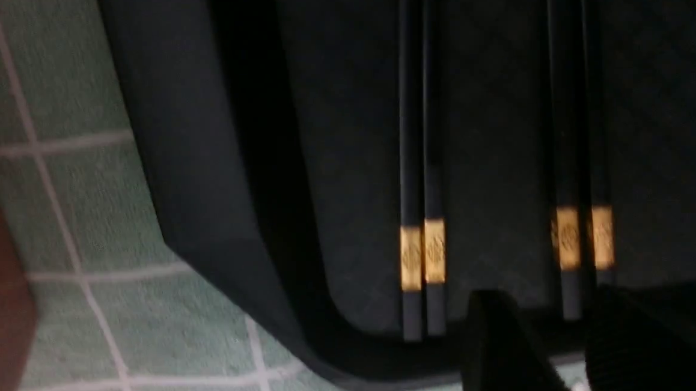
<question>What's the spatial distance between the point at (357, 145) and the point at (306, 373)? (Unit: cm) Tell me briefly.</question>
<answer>Best guess: 8.1cm.</answer>
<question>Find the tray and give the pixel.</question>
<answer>(190, 154)</answer>
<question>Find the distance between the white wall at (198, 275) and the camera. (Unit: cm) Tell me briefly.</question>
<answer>I don't see a white wall.</answer>
